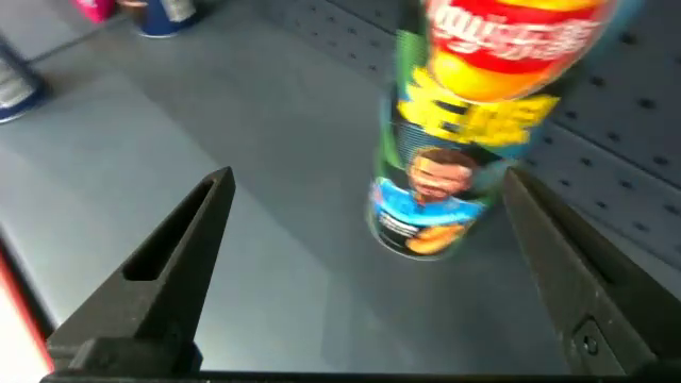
**Report the depth value at the spot at pixel (490,98). (in mm) Just the number.**
114

**The spot at pixel (143,170) or the spot at pixel (236,83): which one is nearer the camera?**
spot at pixel (143,170)

**Can you tell how far the spot at pixel (52,210) is from the camera? (in mm) Just the number.**
238

**Can you tell how far the spot at pixel (383,75) is from the camera? (in mm) Just the number.**
302

**Tell me the distance from the viewpoint to the spot at pixel (248,348). (in mm) Just the number.**
196

**The spot at pixel (38,131) to the spot at pixel (248,348), how far? (in mm) Just the number.**
245

**What distance is the spot at pixel (38,131) from the camera at? (in mm) Just the number.**
277

